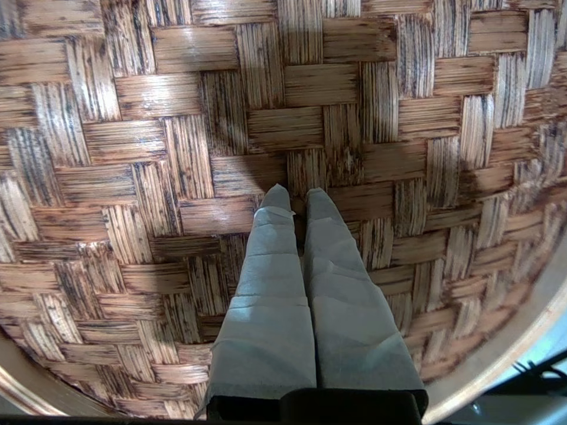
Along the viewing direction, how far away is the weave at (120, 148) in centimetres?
about 14.5 cm
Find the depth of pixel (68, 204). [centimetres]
about 15.0 cm
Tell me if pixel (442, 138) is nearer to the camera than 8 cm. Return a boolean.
false
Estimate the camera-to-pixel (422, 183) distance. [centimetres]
about 16.5 cm
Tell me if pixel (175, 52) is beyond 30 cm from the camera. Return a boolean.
false
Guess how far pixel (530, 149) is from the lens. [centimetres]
about 16.8 cm
